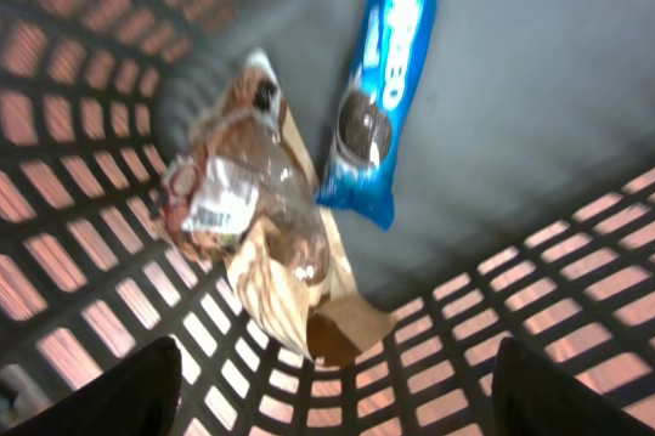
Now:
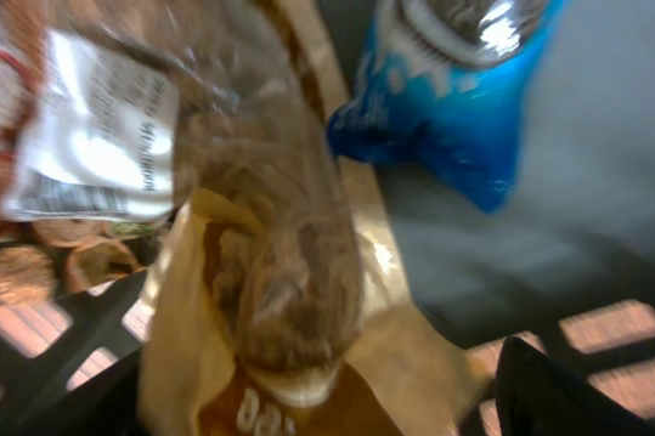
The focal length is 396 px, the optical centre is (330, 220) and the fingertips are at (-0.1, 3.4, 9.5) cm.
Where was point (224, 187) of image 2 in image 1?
[271, 217]
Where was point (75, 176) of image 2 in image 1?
[218, 209]
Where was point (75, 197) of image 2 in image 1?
[215, 218]
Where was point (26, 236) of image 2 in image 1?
[187, 238]
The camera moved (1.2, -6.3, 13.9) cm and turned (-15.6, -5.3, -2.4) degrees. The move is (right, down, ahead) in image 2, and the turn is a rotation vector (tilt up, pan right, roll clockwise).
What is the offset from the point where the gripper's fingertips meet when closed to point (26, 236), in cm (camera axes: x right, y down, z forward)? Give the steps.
In image 1: (187, 238)
Lens distortion: small
Without the rotation = (187, 238) rotated by (15.6, 5.3, 2.4) degrees = (226, 124)
Disparity in x = 226 - 26 = 200 px
Pixels from centre = 226 - 330 = -104 px
Depth = (focal length * move right - pixels from centre * move ahead) / disparity = (396 * 1.2 - (-104) * 13.9) / 200 = (475.2 - (-1445.6)) / 200 = 1920.8 / 200 = 9.6 cm
Right of the camera = (x - centre x) * depth / focal length = (26 - 330) * 9.6 / 396 = -7.4 cm
Down from the camera = (y - centre y) * depth / focal length = (236 - 220) * 9.6 / 396 = 0.4 cm
Offset = (right, down, depth) - fingertips = (-7.4, 0.4, 9.6) - (-0.1, 3.4, 9.5) = (-7.3, -3.0, 0.1) cm
Would closing now pinch that exact spot? no
